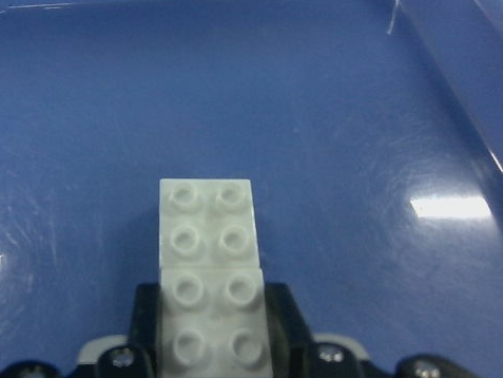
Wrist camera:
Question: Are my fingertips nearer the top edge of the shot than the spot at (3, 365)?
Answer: yes

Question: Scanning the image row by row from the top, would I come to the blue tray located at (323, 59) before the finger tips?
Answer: yes

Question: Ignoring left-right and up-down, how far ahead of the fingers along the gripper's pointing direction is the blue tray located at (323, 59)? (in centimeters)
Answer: 8.4

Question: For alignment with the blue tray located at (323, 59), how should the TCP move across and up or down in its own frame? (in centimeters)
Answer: 5.9 right, 8.9 up

